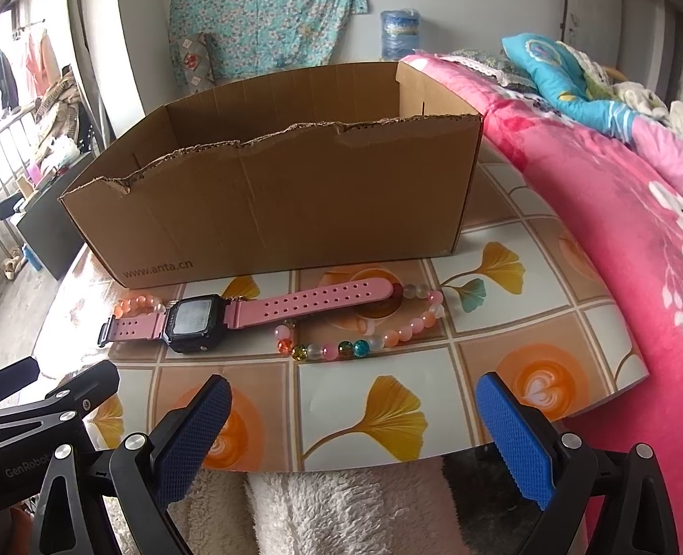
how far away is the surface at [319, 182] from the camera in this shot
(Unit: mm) 170
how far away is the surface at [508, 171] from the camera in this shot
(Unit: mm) 281
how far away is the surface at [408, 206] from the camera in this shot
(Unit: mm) 187
